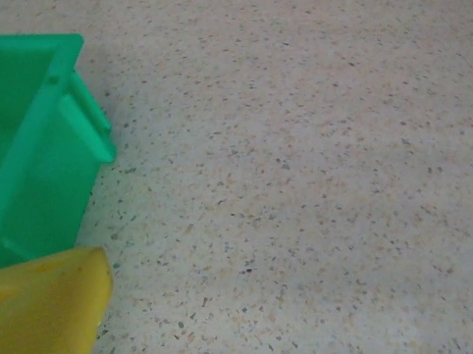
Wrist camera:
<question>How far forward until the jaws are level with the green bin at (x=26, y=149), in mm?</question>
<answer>Approx. 77 mm</answer>
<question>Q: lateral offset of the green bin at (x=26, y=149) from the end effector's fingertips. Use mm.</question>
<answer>119 mm left</answer>
